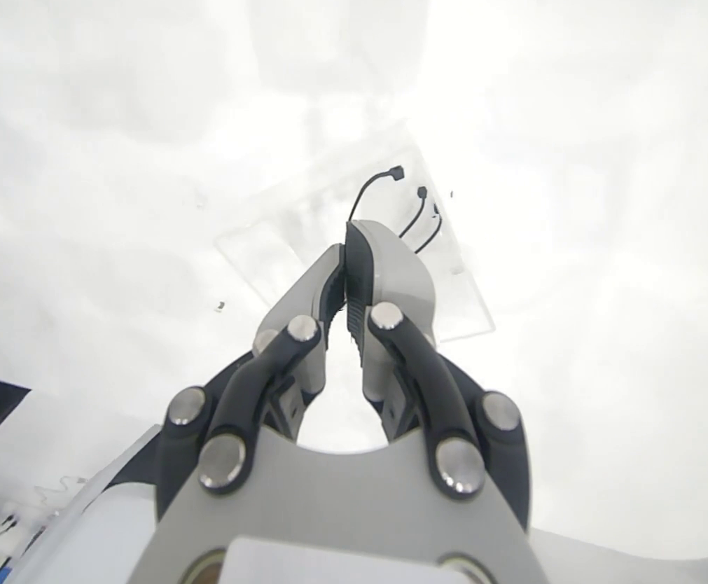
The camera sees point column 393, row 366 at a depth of 8.1 centimeters.
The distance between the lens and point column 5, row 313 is 25.1 centimeters.
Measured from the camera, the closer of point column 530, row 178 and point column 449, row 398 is point column 449, row 398.
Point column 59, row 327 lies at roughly 25.6 centimeters from the camera.
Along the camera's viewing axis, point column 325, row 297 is 9.7 centimeters out.
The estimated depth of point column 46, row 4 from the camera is 10.9 centimeters.
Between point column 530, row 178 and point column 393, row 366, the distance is 11.3 centimeters.
